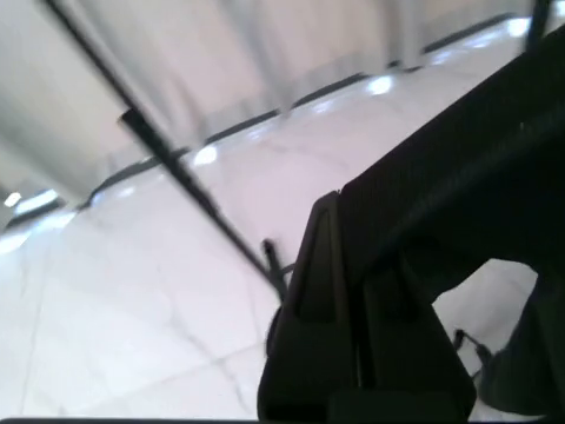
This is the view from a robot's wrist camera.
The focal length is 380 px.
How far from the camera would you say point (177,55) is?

I'd estimate 138.1 centimeters.

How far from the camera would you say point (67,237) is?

I'd estimate 158.7 centimeters.

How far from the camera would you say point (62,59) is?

I'd estimate 128.1 centimeters.

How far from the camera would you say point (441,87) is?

I'd estimate 143.1 centimeters.

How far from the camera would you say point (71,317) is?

I'd estimate 136.5 centimeters.

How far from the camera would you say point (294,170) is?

I'd estimate 143.2 centimeters.

